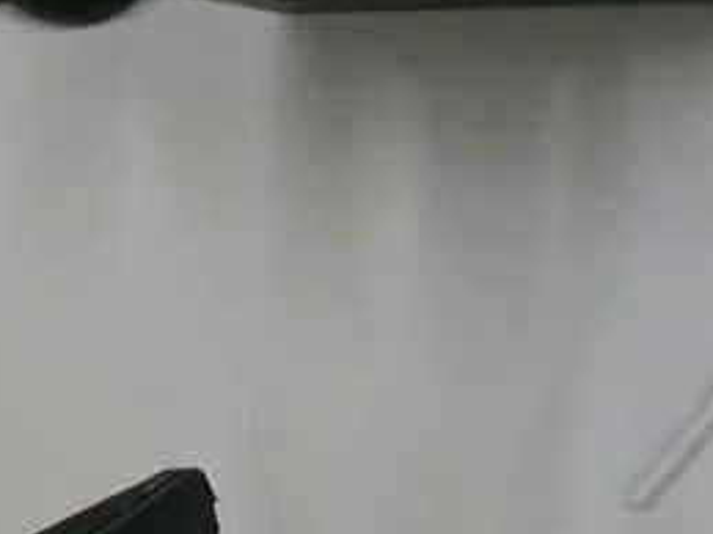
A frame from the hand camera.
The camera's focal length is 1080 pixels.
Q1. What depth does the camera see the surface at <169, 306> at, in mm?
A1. 463 mm

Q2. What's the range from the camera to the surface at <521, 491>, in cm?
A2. 38.4 cm

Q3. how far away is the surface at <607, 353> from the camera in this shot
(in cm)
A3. 36.3 cm

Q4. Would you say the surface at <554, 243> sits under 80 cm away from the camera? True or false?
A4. true

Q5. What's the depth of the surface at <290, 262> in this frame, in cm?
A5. 42.9 cm

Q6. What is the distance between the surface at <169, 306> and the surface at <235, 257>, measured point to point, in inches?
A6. 1.6 in

